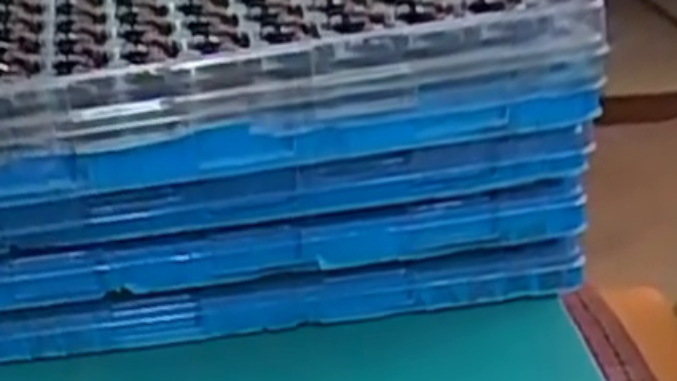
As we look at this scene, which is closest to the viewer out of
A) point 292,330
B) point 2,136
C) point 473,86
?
point 2,136

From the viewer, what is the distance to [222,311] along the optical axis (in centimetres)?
56.5

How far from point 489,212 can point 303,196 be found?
0.106m

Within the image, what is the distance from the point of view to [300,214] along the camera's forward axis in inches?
21.61

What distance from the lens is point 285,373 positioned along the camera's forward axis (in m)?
0.608

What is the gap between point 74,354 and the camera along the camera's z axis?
1.832ft

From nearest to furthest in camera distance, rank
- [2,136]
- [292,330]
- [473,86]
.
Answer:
[2,136]
[473,86]
[292,330]

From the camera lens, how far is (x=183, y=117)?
49.9cm

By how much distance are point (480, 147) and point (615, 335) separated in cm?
54.9

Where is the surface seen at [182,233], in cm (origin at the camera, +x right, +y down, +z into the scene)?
(-8.2, 2.2, 53.4)

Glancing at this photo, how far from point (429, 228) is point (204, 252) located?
0.407 ft

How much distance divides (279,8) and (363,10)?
0.051 m

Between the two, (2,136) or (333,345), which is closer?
(2,136)

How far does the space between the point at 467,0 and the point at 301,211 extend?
0.149m

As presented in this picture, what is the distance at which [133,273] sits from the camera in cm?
54.2

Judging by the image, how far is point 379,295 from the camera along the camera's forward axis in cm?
57.8

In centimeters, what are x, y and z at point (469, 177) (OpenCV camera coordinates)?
(6.7, -0.6, 55.9)

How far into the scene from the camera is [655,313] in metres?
1.075

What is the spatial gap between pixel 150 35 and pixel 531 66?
200 millimetres

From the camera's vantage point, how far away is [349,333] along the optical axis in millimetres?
592

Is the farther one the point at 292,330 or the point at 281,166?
the point at 292,330

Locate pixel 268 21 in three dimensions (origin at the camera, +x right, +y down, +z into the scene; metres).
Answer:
(-0.040, -0.095, 0.589)
